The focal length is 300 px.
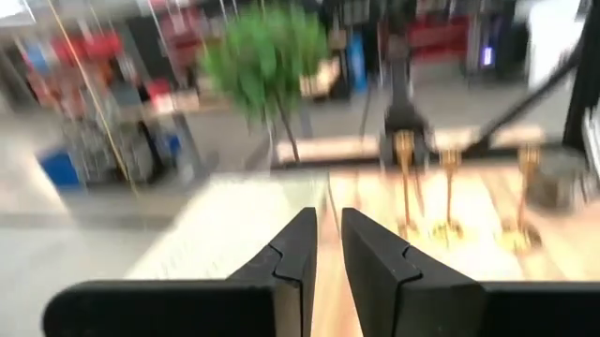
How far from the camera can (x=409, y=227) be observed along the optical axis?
57.9cm

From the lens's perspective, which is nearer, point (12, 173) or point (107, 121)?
point (107, 121)

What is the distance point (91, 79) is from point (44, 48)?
0.476 m

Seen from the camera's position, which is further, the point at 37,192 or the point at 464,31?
the point at 464,31

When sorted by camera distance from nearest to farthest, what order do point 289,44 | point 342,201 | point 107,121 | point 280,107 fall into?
point 289,44 < point 280,107 < point 342,201 < point 107,121

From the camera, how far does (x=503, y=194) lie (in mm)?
612

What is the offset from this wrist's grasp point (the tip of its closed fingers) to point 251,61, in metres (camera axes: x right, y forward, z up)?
(-0.089, 0.363, 0.191)

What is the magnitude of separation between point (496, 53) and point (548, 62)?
0.564 m

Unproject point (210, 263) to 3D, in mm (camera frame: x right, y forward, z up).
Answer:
(-116, 382, -117)

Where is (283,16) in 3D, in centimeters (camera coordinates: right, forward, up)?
(-3.1, 49.5, 25.4)

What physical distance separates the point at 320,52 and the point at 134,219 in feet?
7.781

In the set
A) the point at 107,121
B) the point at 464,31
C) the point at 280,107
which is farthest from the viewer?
the point at 464,31

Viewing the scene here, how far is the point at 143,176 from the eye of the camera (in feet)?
9.670

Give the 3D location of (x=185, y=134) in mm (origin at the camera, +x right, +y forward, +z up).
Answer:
(-1200, 3097, 379)

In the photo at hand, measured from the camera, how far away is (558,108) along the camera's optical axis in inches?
101.42

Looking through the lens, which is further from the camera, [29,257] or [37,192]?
[37,192]

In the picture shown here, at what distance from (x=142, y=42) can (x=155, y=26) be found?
175 millimetres

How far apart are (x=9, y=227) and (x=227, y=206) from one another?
3315mm

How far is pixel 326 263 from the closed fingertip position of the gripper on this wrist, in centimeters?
46.4

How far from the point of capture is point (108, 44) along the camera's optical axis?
8.267 ft

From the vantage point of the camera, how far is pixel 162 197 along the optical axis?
102.87 inches

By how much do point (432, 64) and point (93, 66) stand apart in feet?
12.669

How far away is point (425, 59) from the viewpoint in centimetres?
404.1

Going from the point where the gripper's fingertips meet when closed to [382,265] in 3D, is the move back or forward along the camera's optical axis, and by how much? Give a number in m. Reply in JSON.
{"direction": "back", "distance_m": 0.044}

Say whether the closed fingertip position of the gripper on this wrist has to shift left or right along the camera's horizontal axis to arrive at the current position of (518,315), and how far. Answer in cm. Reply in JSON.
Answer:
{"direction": "right", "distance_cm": 1.6}

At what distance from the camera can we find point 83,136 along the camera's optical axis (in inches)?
110.99

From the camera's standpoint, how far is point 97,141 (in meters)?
2.821
